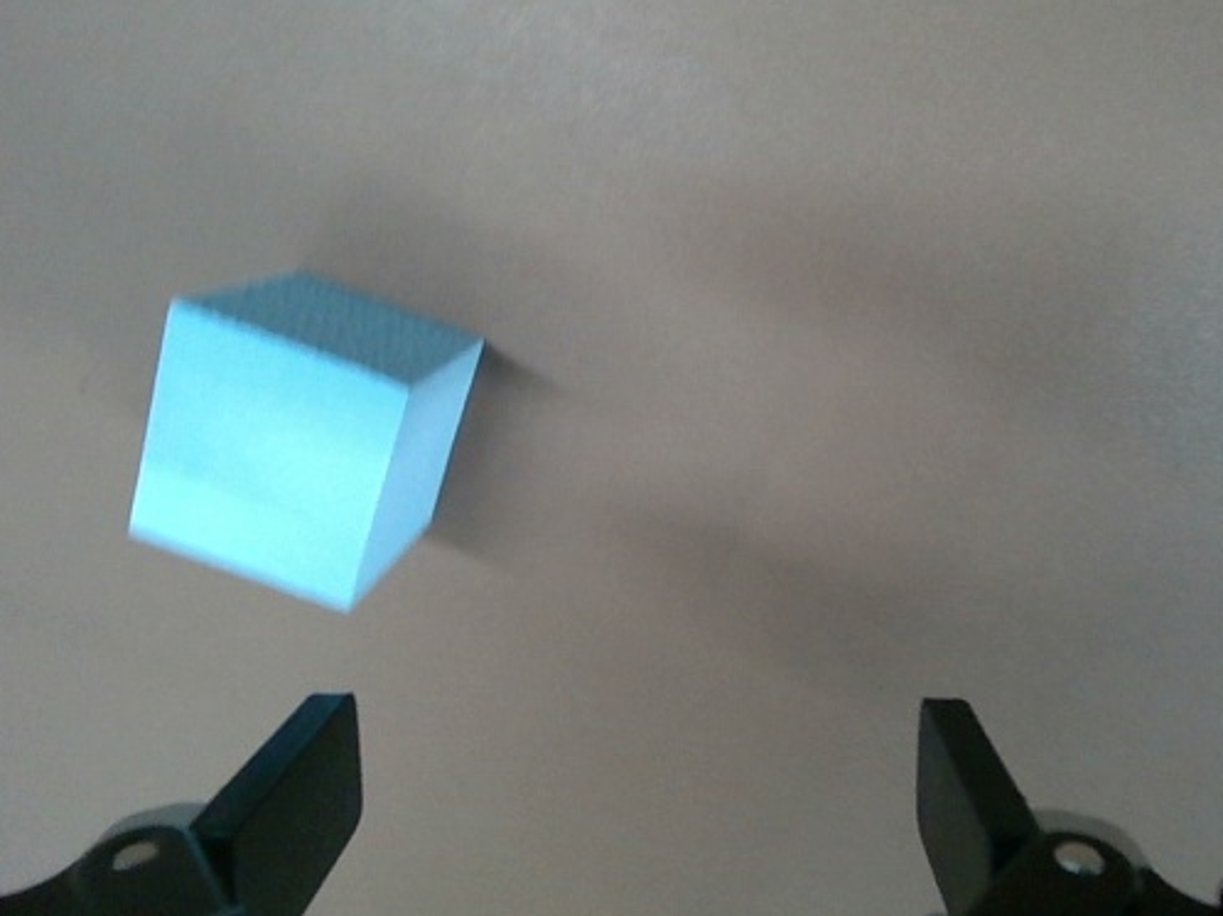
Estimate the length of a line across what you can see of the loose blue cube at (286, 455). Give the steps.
Real size ≈ 8.4 cm
Edges: (247, 574), (343, 286)
Size in the image = √((343 - 247)² + (574 - 286)²) = 304 px
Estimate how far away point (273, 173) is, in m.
0.27
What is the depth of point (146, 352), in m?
0.29
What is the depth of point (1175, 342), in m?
0.26
